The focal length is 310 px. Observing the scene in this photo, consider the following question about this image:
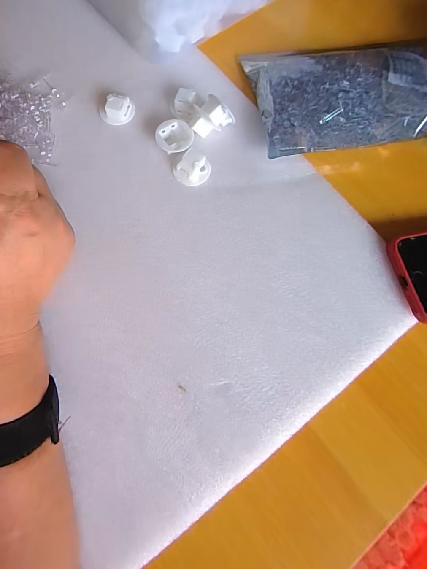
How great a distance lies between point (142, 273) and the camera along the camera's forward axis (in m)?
0.243

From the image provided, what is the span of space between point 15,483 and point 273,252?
223 mm

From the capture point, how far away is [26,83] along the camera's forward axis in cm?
23.8

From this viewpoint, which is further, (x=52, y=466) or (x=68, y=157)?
(x=68, y=157)

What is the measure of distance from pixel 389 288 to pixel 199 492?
0.205m

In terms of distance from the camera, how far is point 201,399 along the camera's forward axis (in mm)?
241

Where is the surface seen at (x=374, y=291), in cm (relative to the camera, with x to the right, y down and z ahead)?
(12.3, 0.0, 27.1)

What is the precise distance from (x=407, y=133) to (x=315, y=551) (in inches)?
12.85

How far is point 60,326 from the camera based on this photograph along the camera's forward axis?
0.736 ft

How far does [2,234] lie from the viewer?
0.133 meters

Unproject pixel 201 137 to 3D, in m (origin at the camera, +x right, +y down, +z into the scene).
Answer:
(-0.011, -0.132, 0.256)

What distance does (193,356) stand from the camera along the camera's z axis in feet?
0.797

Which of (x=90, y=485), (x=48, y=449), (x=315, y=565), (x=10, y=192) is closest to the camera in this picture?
(x=10, y=192)

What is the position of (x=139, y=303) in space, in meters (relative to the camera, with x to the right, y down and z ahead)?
(-0.060, 0.013, 0.241)

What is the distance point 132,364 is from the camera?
236 mm

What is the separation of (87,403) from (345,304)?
20.9cm

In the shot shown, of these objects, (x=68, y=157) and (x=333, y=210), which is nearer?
(x=68, y=157)

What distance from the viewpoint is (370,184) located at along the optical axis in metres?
0.313

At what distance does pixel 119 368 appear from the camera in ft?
0.769

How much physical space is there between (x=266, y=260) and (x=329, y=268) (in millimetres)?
50

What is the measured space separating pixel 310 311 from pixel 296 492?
0.414 ft

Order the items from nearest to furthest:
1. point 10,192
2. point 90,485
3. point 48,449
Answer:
point 10,192, point 48,449, point 90,485

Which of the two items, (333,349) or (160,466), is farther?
(333,349)
